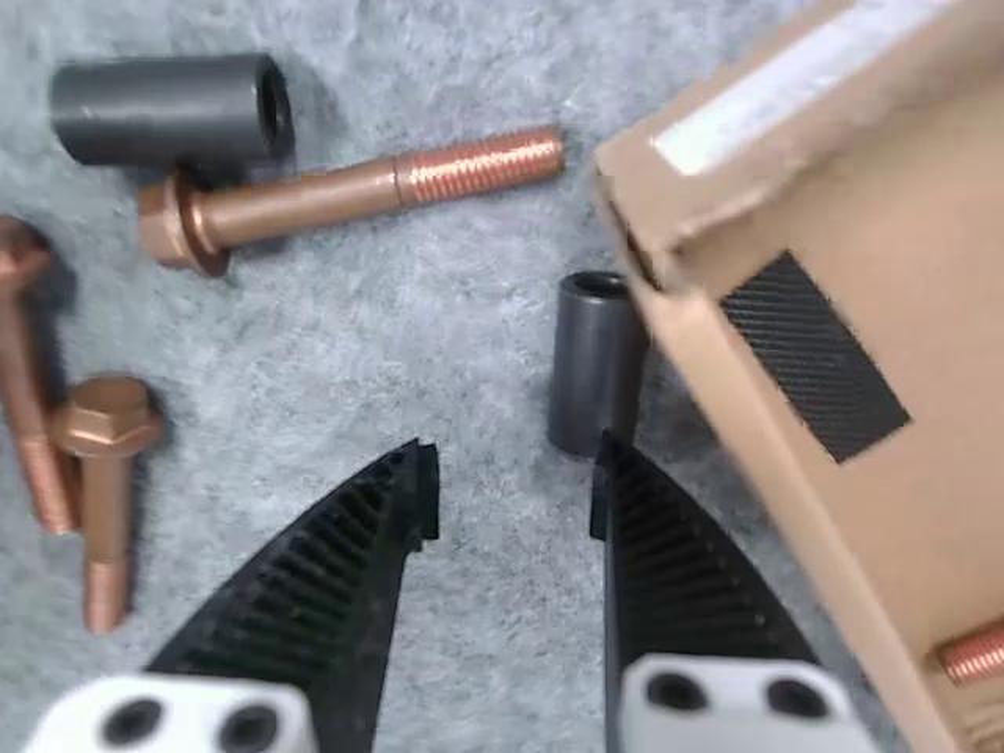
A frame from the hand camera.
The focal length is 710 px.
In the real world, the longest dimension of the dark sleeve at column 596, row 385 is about 0.036 meters.
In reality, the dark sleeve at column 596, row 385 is 0.017 meters wide.
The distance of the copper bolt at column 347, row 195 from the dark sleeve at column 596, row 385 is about 0.056 meters.
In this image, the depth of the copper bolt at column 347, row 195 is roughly 0.123 meters.
